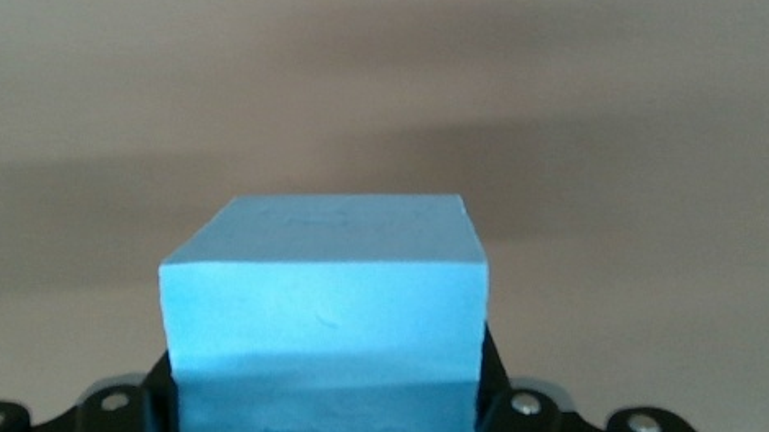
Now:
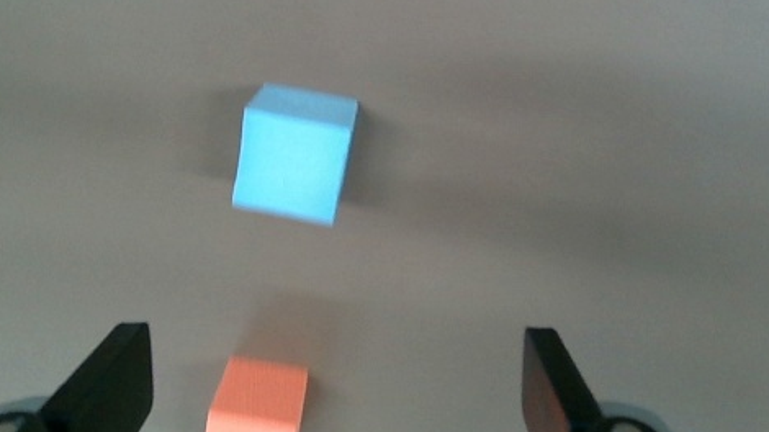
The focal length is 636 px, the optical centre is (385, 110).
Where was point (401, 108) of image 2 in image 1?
[552, 148]
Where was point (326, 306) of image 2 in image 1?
hidden
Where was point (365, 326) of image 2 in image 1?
hidden
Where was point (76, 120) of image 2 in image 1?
[138, 283]
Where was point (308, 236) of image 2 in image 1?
hidden
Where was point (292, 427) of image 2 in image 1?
out of view
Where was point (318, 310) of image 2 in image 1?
hidden
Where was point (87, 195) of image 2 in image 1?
hidden
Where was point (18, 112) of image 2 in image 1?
[59, 295]
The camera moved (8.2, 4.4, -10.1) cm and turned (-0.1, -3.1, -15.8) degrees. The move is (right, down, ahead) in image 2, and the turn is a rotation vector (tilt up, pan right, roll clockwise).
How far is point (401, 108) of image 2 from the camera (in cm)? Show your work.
Match in image 1: (552, 148)
Lens distortion: small
Corrected for the turn = (552, 148) rotated by (0.1, 3.1, 15.8) degrees = (572, 197)
Shift in x = 572 − 401 = 171 px
Pixels from centre = 572 − 385 = 187 px
Depth = (focal length × move right − pixels from centre × move ahead) ÷ shift = (636 × 8.2 − 187 × (-10.1)) ÷ 171 = (5215.2 − (-1888.7)) ÷ 171 = 7103.9 ÷ 171 = 41.5 cm
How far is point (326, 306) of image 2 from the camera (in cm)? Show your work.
Match in image 1: hidden, so can't triangulate
Depth by eye ≈ 45.7 cm
